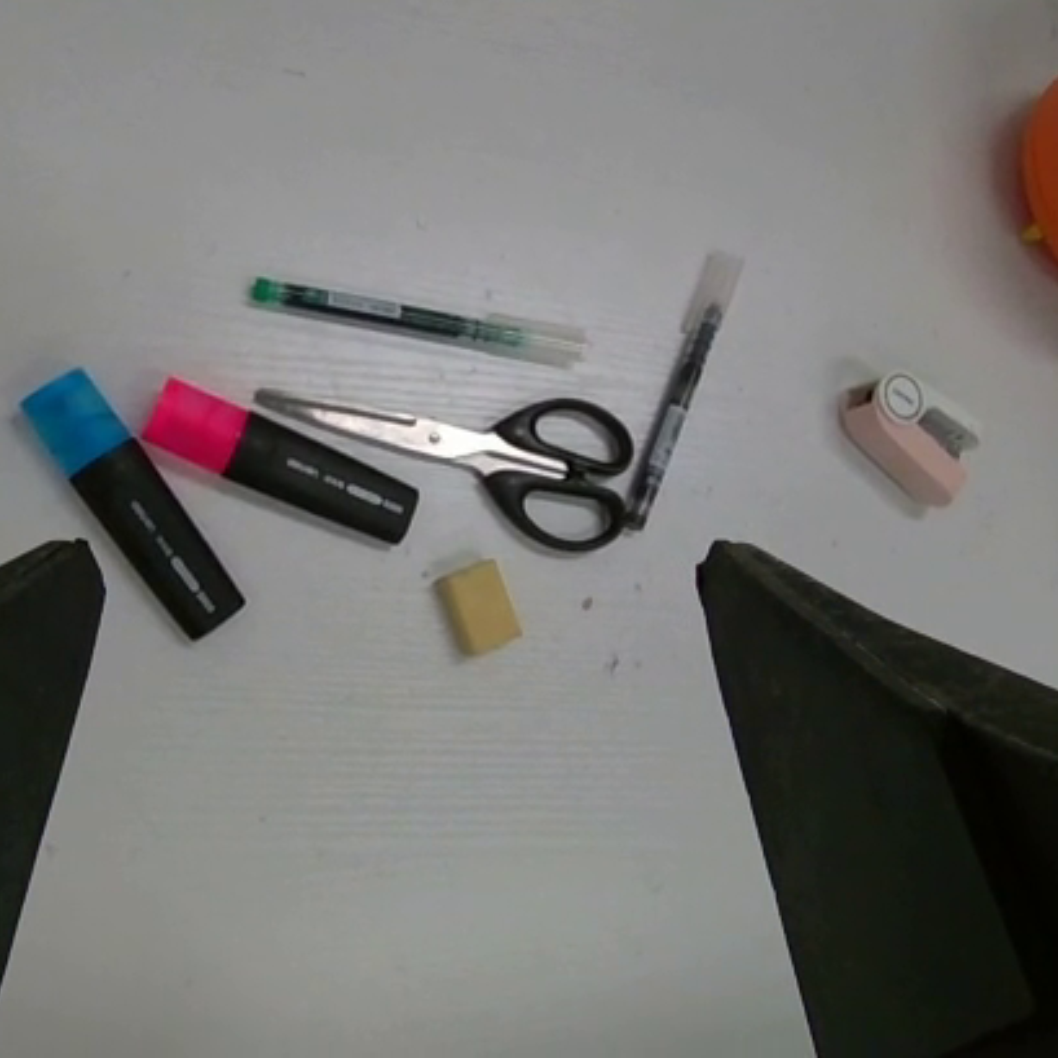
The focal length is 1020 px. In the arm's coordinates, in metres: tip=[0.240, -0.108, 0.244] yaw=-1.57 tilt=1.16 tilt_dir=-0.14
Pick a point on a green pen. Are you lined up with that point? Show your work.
Green pen: at (503, 334)
Going straight down, the gripper lands at: (225, 652)
Gap right in the image: about 0.108 m
Gap up in the image: about 0.131 m
Image right, in the arm's axes = (cos(yaw), sin(yaw)) = (cos(-1.57), sin(-1.57)) = (0.001, -1.000)
Image up, in the arm's axes = (-sin(yaw), cos(yaw)) = (1.000, 0.001)
Move = gap right * image right + gap up * image up = 0.108 * (0.001, -1.000) + 0.131 * (1.000, 0.001) = (0.131, -0.108) m
Goal = tip + move = (0.240, -0.108) + (0.131, -0.108) = (0.371, -0.216) m
Length of the move = sqrt(0.131^2 + (-0.108)^2) = 0.170 m
Lined up (within 0.02 m)? 0.170 >= 0.02, so no
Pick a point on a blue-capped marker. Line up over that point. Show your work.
Blue-capped marker: at (84, 435)
Going straight down, the gripper lands at: (225, 652)
Gap right in the image: about -0.054 m
Gap up in the image: about 0.073 m
Image right, in the arm's axes = (cos(yaw), sin(yaw)) = (cos(-1.57), sin(-1.57)) = (0.001, -1.000)
Image up, in the arm's axes = (-sin(yaw), cos(yaw)) = (1.000, 0.001)
Move = gap right * image right + gap up * image up = -0.054 * (0.001, -1.000) + 0.073 * (1.000, 0.001) = (0.073, 0.054) m
Goal = tip + move = (0.240, -0.108) + (0.073, 0.054) = (0.313, -0.054) m
Length of the move = sqrt(0.073^2 + 0.054^2) = 0.091 m
Lined up to begin with (within 0.02 m)? 0.091 >= 0.02, so no
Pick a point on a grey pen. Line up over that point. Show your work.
Grey pen: at (723, 270)
Going straight down, the gripper lands at: (225, 652)
Gap right in the image: about 0.219 m
Gap up in the image: about 0.177 m
Image right, in the arm's axes = (cos(yaw), sin(yaw)) = (cos(-1.57), sin(-1.57)) = (0.001, -1.000)
Image up, in the arm's axes = (-sin(yaw), cos(yaw)) = (1.000, 0.001)
Move = gap right * image right + gap up * image up = 0.219 * (0.001, -1.000) + 0.177 * (1.000, 0.001) = (0.177, -0.219) m
Goal = tip + move = (0.240, -0.108) + (0.177, -0.219) = (0.417, -0.327) m
Length of the move = sqrt(0.177^2 + (-0.219)^2) = 0.282 m
Lined up to begin with (within 0.02 m)? 0.282 >= 0.02, so no
